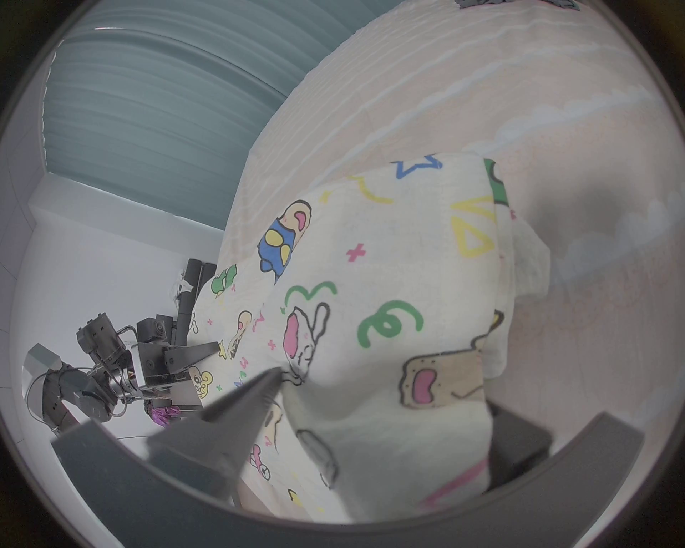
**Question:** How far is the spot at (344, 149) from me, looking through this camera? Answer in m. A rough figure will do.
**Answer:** About 0.17 m

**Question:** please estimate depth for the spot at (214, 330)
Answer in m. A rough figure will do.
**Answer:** About 0.18 m

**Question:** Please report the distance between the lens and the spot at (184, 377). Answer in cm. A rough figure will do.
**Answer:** About 17 cm

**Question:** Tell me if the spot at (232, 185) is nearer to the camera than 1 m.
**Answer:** No

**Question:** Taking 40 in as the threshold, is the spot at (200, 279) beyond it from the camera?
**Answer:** Yes

